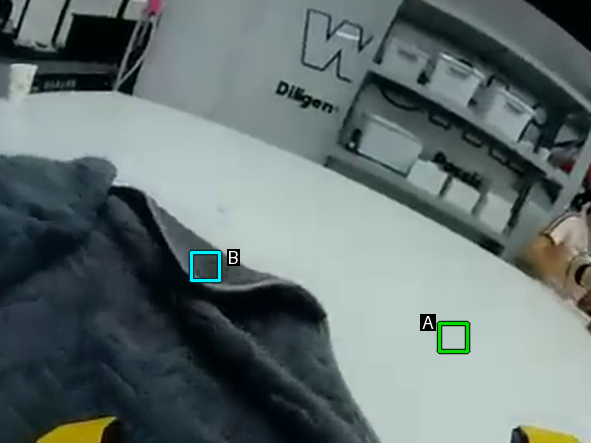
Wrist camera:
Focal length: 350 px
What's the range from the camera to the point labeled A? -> 35.1 cm
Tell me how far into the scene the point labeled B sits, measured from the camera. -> 23.9 cm
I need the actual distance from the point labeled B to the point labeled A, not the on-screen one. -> 28.6 cm
